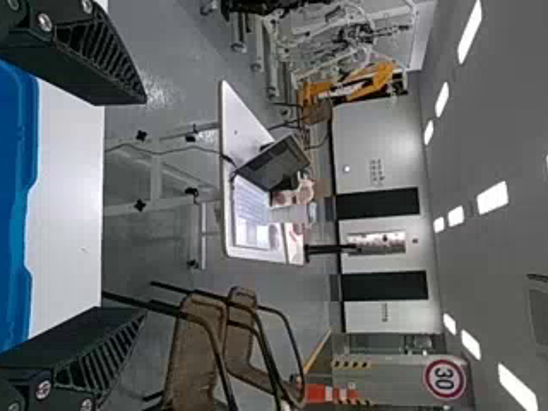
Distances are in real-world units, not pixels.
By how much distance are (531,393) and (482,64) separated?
4052 mm

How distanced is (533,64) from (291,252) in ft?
10.733

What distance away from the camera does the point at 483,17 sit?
461.8cm

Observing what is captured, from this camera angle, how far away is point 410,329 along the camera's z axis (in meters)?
8.812

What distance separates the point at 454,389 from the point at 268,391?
3482 mm

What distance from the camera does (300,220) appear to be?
1.676m

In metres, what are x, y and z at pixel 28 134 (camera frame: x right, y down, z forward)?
(-0.238, -0.069, 0.362)

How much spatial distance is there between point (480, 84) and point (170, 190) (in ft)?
15.344

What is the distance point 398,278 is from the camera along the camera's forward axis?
8767 mm

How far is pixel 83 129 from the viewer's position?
0.528 m

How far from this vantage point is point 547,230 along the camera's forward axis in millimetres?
3487

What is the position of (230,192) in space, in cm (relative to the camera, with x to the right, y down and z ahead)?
(-13.8, -4.1, 118.6)

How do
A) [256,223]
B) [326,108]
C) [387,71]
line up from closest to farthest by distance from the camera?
[256,223] < [326,108] < [387,71]

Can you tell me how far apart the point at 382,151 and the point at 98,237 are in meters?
8.241

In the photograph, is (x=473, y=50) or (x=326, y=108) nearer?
(x=326, y=108)

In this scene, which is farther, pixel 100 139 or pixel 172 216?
pixel 172 216

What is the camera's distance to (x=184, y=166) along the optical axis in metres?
2.383

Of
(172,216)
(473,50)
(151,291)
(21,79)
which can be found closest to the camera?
(21,79)

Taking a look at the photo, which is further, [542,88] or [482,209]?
[482,209]

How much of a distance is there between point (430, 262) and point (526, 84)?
562.3cm

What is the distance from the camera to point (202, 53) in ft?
9.216

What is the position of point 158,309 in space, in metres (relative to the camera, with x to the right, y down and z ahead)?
(-0.412, 0.371, 1.336)

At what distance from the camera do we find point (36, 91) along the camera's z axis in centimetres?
37.0
